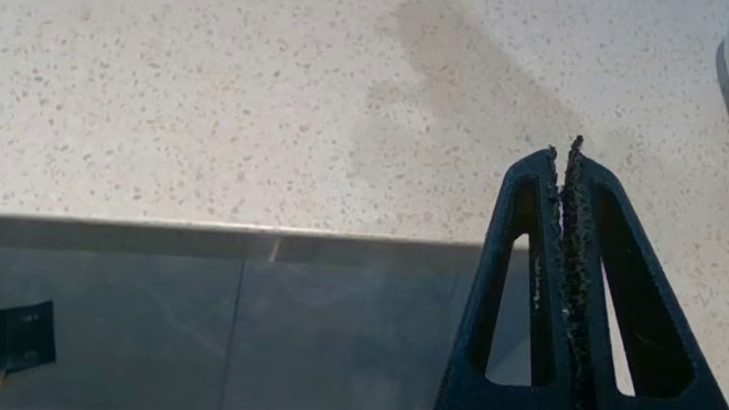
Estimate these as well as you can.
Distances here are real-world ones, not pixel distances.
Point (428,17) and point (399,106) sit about 7 centimeters from each other.
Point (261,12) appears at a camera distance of 43 centimeters.
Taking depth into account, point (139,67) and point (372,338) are 89 centimeters apart.
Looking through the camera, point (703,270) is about 36 centimeters away.
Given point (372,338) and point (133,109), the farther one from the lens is point (372,338).
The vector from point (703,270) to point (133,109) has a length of 31 centimeters.
